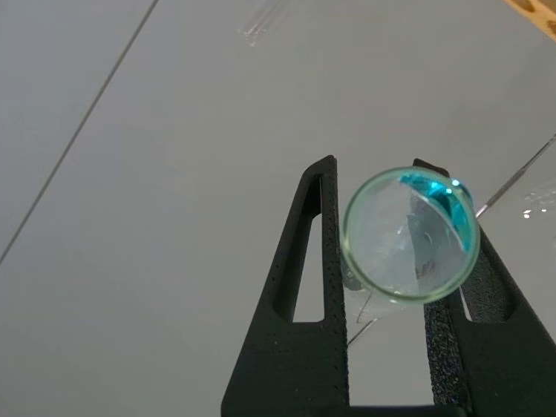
**Camera-to-spot at pixel (x=312, y=133) range? Report lengths in metres.**
Around 0.481 meters.

**Tell which is farther away: the spot at pixel (x=220, y=47) or the spot at pixel (x=0, y=41).**
The spot at pixel (x=0, y=41).

**Compute the norm of the vector from the spot at pixel (x=87, y=141) to the spot at pixel (x=0, y=41). Report lengths in metres.**
Around 0.168 meters.

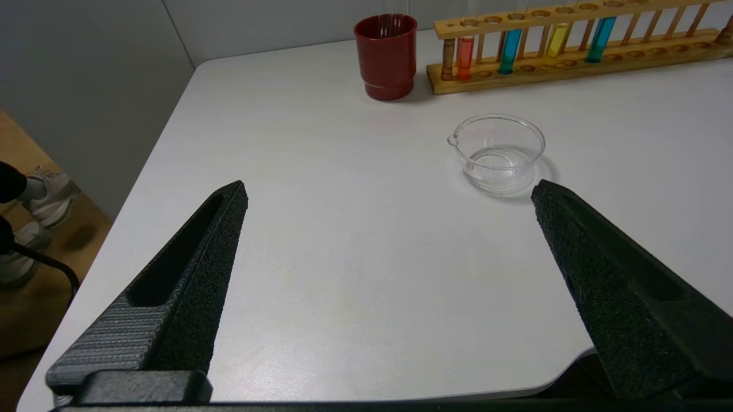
**Camera-to-spot at pixel (x=649, y=113) range? Report lengths in metres.**
Around 0.426 meters.

**Tell which is farther away: the spot at pixel (x=26, y=52) or the spot at pixel (x=148, y=381).**
The spot at pixel (x=26, y=52).

**Compute the norm of the vector from the spot at pixel (x=26, y=52) to the spot at pixel (x=188, y=160). Report lengths in metres.**
Around 0.499 meters.

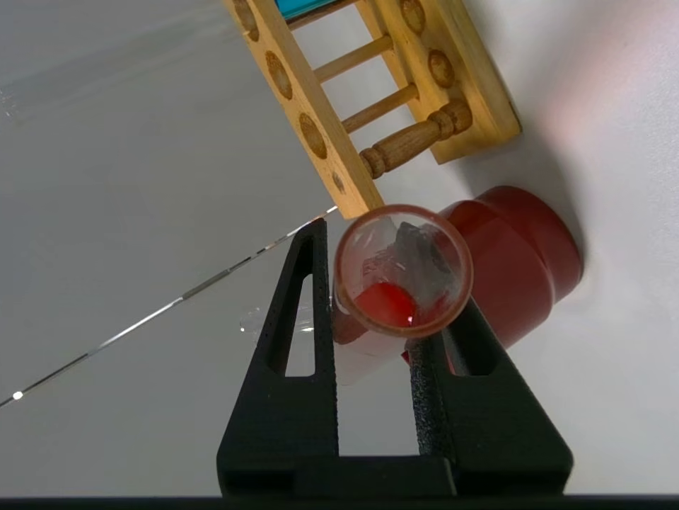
**Camera-to-spot at pixel (x=483, y=214) range? Report lengths in metres.**
Around 0.229 meters.

**Tell which is farther away: the spot at pixel (x=629, y=152) or the spot at pixel (x=235, y=117).**
The spot at pixel (x=235, y=117).

**Compute the norm of the vector from the spot at pixel (x=79, y=477) to the spot at pixel (x=235, y=117). Report lengths in metres.**
Around 0.332 meters.

